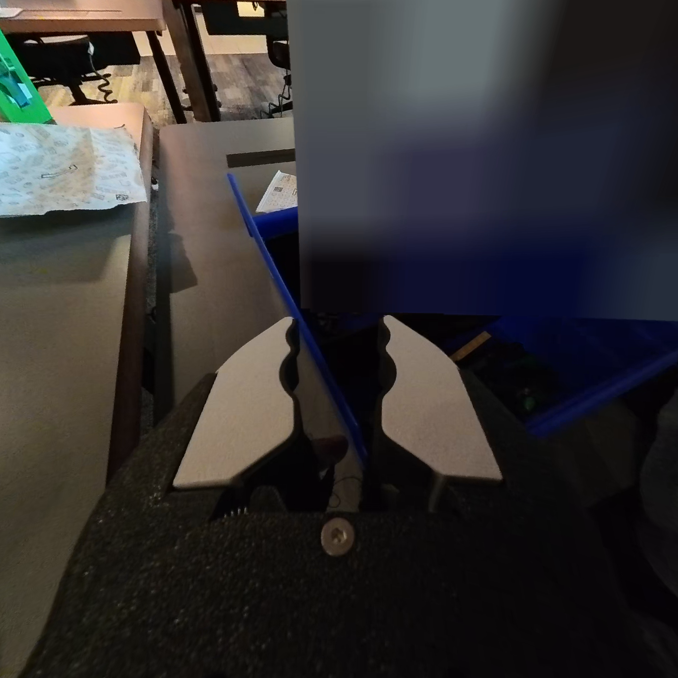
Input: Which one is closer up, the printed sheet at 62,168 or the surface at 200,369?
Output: The surface at 200,369
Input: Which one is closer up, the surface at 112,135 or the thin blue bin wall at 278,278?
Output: The thin blue bin wall at 278,278
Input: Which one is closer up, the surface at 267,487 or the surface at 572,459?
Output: The surface at 267,487
